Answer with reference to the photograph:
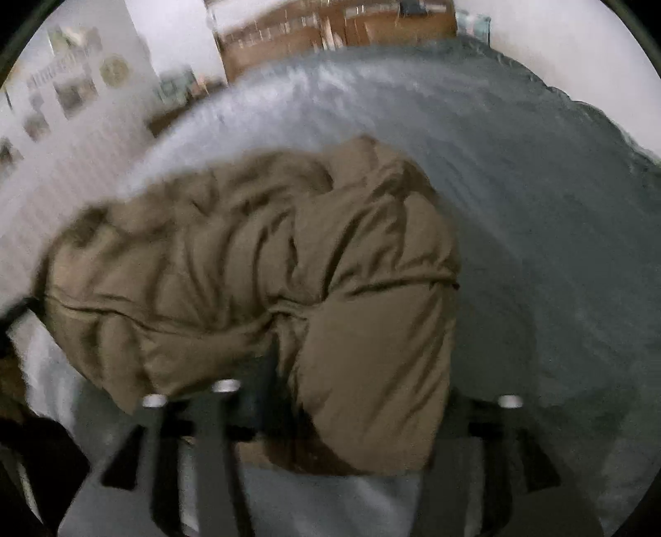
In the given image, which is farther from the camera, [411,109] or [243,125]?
[243,125]

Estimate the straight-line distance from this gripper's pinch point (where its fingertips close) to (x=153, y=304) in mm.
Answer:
123

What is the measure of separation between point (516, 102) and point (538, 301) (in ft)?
2.156

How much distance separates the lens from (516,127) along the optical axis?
0.358m

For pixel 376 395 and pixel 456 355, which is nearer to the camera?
pixel 376 395

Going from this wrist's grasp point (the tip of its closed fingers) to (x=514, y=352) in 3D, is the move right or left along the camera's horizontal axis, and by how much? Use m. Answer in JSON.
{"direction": "right", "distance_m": 0.138}

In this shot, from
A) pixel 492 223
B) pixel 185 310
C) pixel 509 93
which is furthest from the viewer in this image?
pixel 509 93

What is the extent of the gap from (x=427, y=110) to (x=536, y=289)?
1.609 feet

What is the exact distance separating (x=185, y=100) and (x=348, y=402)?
228.9cm

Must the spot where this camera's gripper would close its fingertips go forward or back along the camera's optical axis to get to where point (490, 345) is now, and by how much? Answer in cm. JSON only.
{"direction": "forward", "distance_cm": 3.1}

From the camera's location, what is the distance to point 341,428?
0.247 feet

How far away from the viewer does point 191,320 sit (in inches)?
5.47

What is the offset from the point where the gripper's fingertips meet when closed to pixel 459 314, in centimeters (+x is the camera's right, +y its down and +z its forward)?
(10.1, -0.4, 5.3)

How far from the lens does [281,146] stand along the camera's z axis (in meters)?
0.498

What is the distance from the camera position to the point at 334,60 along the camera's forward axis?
113.0 centimetres

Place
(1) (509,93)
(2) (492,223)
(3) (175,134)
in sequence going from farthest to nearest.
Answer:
(3) (175,134) → (1) (509,93) → (2) (492,223)

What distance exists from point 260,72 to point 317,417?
1.888 meters

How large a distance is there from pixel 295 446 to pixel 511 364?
0.163 metres

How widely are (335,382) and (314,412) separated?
0.046 ft

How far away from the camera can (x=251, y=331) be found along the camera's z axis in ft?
0.439

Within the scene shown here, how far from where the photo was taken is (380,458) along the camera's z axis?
0.215 ft

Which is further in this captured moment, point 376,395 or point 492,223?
point 492,223

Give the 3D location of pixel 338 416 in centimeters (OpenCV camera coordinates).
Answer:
(0.3, 4.9, 7.8)

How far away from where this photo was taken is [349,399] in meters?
0.079

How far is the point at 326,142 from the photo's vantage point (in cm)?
45.3

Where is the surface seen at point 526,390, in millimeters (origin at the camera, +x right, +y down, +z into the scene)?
(145, 86, 132)

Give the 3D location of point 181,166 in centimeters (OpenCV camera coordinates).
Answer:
(-43.0, -31.1, 60.0)
